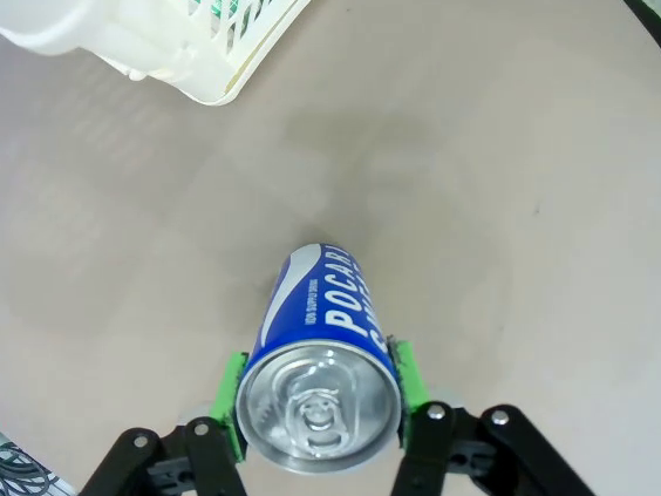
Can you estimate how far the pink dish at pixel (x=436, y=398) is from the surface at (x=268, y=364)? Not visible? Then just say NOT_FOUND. NOT_FOUND
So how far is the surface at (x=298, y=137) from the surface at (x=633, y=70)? 9.7 inches
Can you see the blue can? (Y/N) Y
